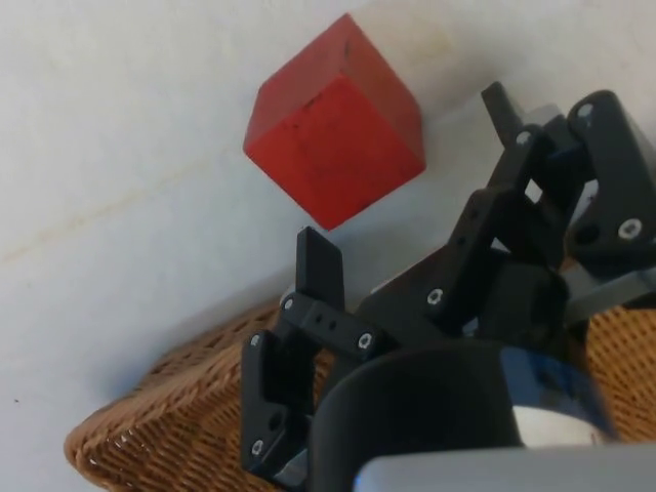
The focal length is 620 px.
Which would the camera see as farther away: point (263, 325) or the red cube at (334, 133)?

point (263, 325)

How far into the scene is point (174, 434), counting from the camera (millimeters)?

413

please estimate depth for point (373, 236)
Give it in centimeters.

31.4

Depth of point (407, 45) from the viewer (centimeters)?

24.7

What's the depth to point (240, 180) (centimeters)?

29.7

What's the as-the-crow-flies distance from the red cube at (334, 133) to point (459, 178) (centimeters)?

9.3

